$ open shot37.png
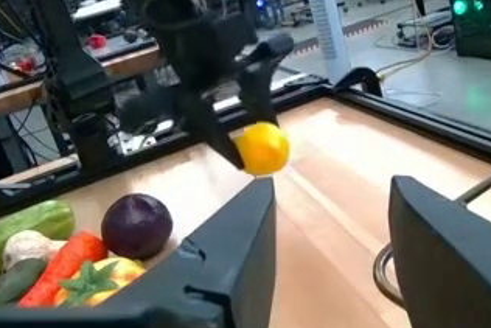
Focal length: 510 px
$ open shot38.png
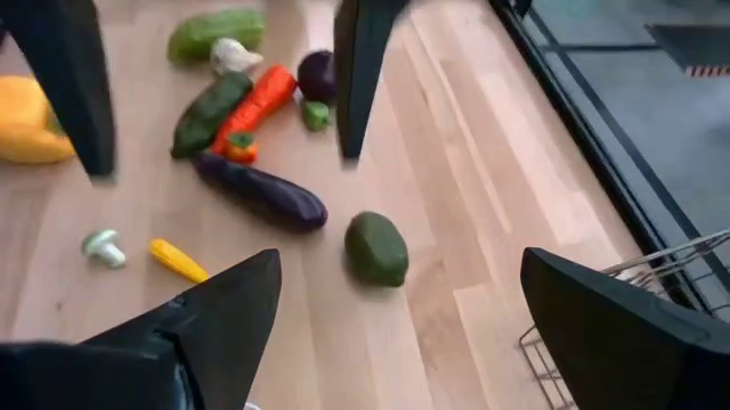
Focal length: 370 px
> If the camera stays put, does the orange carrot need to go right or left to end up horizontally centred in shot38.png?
right
